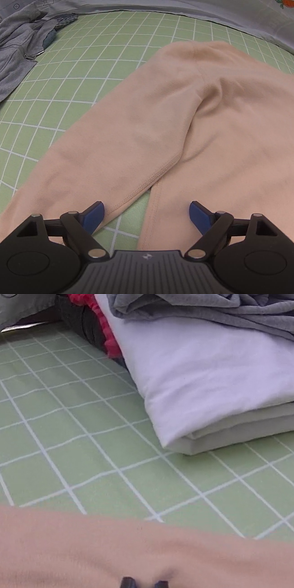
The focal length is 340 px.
The depth of the sheet @ (59, 433) is 11 inches.
The camera sees pixel (163, 510) at a depth of 8 inches.
Looking through the camera, pixel (174, 424) is about 9 inches away.
From the look of it, pixel (160, 366) is 10 inches from the camera.
Of pixel (170, 431) and pixel (93, 342), the one sitting further away is pixel (93, 342).
Pixel (151, 452) appears at a camera distance of 10 inches.
Measured from the camera, pixel (263, 317) is 11 inches away.
